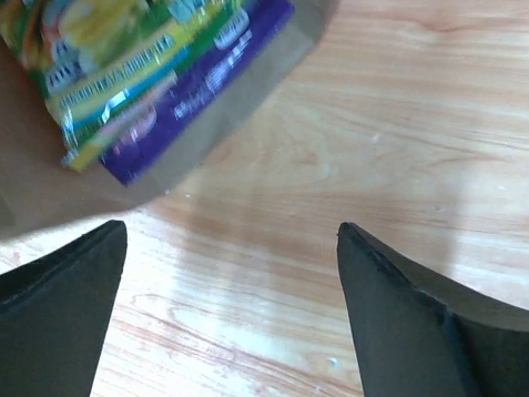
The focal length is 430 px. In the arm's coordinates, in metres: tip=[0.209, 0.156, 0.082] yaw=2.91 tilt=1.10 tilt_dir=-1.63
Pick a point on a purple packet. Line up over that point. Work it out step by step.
Purple packet: at (161, 121)
Where the gripper would land: (283, 244)
Gap right in the picture ≈ -0.059 m
Gap up in the picture ≈ 0.063 m
Picture right, in the arm's axes = (cos(yaw), sin(yaw)) = (cos(2.91), sin(2.91)) = (-0.973, 0.230)
Picture up, in the arm's axes = (-sin(yaw), cos(yaw)) = (-0.230, -0.973)
Move = gap right · picture right + gap up · picture up = -0.059 · (-0.973, 0.230) + 0.063 · (-0.230, -0.973) = (0.043, -0.075) m
New position = tip + move = (0.209, 0.156) + (0.043, -0.075) = (0.252, 0.081) m
Distance to move = √(0.043² + (-0.075)²) = 0.086 m
Lined up already (within 0.02 m)? 0.086 ≥ 0.02, so no
